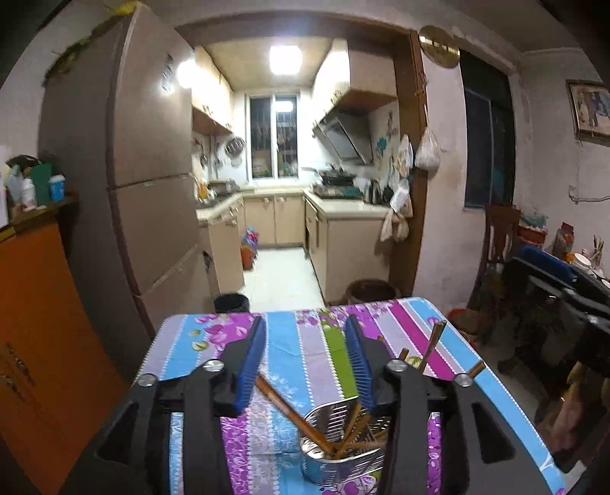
depth of the surface at [343, 139]
Answer in centimeters. Return JSON.
Answer:
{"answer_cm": 211}
What depth does the camera see the surface at [116, 273] at, in centimeters? Return JSON.
Answer:
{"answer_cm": 59}
So how far away from us is the surface at [422, 288] in this picture, in centimeters? Return JSON.
Answer:
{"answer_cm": 152}
